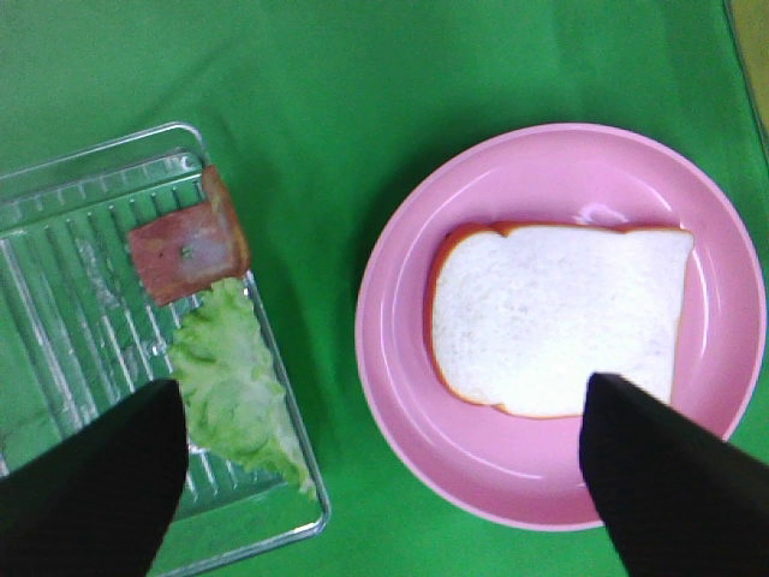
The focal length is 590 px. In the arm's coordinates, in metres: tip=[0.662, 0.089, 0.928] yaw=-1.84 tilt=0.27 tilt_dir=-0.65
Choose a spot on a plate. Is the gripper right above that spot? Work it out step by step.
Plate: pixel (506, 468)
Where the gripper would land: (337, 279)
Offset right in the picture ≈ 0.092 m
Offset up in the picture ≈ -0.100 m
Picture right, in the arm's axes = (cos(yaw), sin(yaw)) = (cos(-1.84), sin(-1.84)) = (-0.266, -0.964)
Picture up, in the arm's axes = (-sin(yaw), cos(yaw)) = (0.964, -0.266)
Move = offset right × picture right + offset up × picture up = 0.092 × (-0.266, -0.964) + (-0.100) × (0.964, -0.266) = (-0.121, -0.062) m
New position = tip + move = (0.662, 0.089) + (-0.121, -0.062) = (0.541, 0.027) m
Distance to move = √((-0.121)² + (-0.062)²) = 0.136 m
Lined up (within 0.02 m)? 0.136 ≥ 0.02, so no
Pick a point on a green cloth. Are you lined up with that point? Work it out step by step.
Green cloth: pixel (327, 105)
Where the gripper would land: (337, 279)
Offset right in the picture ≈ -0.005 m
Offset up in the picture ≈ 0.091 m
Picture right, in the arm's axes = (cos(yaw), sin(yaw)) = (cos(-1.84), sin(-1.84)) = (-0.266, -0.964)
Picture up, in the arm's axes = (-sin(yaw), cos(yaw)) = (0.964, -0.266)
Move = offset right × picture right + offset up × picture up = -0.005 × (-0.266, -0.964) + 0.091 × (0.964, -0.266) = (0.089, -0.019) m
New position = tip + move = (0.662, 0.089) + (0.089, -0.019) = (0.751, 0.070) m
Distance to move = √(0.089² + (-0.019)²) = 0.091 m
Lined up (within 0.02 m)? 0.091 ≥ 0.02, so no
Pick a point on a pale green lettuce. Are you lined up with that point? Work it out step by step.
Pale green lettuce: pixel (233, 393)
Where the gripper would land: (337, 279)
Offset right in the picture ≈ -0.053 m
Offset up in the picture ≈ -0.059 m
Picture right, in the arm's axes = (cos(yaw), sin(yaw)) = (cos(-1.84), sin(-1.84)) = (-0.266, -0.964)
Picture up, in the arm's axes = (-sin(yaw), cos(yaw)) = (0.964, -0.266)
Move = offset right × picture right + offset up × picture up = -0.053 × (-0.266, -0.964) + (-0.059) × (0.964, -0.266) = (-0.043, 0.067) m
New position = tip + move = (0.662, 0.089) + (-0.043, 0.067) = (0.619, 0.156) m
Distance to move = √((-0.043)² + 0.067²) = 0.080 m
Lined up (within 0.02 m)? 0.080 ≥ 0.02, so no
